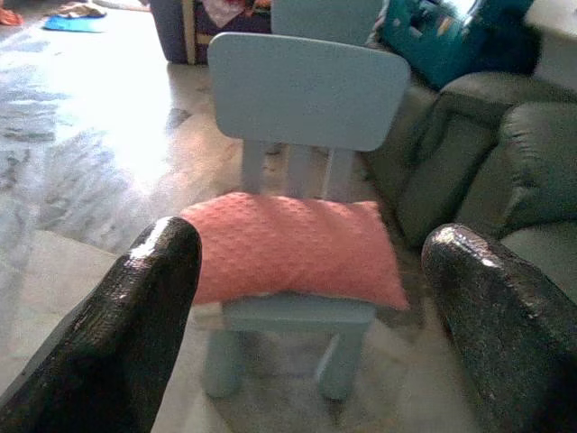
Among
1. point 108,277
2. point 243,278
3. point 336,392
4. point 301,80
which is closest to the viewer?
point 108,277

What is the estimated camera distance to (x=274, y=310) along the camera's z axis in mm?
637

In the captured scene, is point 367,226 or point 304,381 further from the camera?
point 304,381

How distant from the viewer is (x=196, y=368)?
2.793ft

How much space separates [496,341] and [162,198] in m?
1.289

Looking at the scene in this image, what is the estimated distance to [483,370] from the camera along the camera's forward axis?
0.251 feet

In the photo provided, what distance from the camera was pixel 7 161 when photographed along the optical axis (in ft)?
4.242

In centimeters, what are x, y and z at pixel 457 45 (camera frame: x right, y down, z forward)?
(43.9, -45.2, 97.4)

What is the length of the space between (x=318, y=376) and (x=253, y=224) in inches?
16.50

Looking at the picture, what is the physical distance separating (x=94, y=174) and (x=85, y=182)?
5.3cm

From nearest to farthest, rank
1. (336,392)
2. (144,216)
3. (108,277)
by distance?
(108,277)
(336,392)
(144,216)

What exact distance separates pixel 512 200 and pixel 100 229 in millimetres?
1102

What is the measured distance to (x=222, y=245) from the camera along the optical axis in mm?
640

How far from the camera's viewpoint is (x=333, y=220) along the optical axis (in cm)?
71.5

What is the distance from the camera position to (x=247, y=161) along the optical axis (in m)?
0.759

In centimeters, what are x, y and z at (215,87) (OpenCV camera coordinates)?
(-14.3, -23.3, 67.2)

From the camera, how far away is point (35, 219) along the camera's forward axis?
1.111m

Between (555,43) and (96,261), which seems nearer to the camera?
(555,43)

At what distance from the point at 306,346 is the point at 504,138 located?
66.1cm

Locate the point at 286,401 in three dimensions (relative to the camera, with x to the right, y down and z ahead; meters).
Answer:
(-0.017, 0.428, 0.828)

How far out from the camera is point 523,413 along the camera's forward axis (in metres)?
0.066

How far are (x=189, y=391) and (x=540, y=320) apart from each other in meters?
0.886

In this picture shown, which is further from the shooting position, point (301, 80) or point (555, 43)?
point (555, 43)
